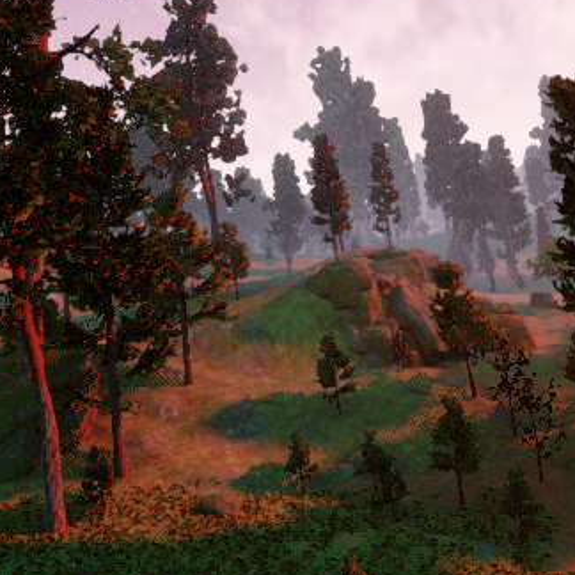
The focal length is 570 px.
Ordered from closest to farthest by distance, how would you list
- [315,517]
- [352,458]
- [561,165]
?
[561,165] < [315,517] < [352,458]

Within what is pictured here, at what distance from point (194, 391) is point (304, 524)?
1898cm

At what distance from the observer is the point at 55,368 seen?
42.9 meters

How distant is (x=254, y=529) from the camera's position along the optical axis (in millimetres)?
32219

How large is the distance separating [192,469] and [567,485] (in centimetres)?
2338

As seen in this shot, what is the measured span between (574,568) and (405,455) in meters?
14.7

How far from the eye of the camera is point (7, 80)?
110 ft

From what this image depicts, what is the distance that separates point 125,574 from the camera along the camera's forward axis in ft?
90.3

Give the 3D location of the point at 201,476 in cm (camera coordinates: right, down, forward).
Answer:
(-485, 1128, 3866)

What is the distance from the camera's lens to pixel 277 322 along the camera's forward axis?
60846mm

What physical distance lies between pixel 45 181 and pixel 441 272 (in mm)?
29476

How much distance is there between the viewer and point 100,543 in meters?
31.0

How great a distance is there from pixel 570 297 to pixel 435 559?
15.1m

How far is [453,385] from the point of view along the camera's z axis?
165 ft

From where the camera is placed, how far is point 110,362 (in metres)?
38.5

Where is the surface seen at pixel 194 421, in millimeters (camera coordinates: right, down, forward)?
(-6275, 9326, 45054)

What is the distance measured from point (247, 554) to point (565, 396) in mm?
31218

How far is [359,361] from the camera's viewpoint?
5722cm

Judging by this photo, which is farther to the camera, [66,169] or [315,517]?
[66,169]

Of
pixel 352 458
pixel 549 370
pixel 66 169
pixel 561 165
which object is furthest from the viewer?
pixel 549 370

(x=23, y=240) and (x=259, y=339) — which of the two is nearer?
(x=23, y=240)

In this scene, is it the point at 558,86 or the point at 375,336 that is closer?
the point at 558,86

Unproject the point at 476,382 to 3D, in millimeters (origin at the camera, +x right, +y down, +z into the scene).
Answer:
(17444, 8467, 51407)
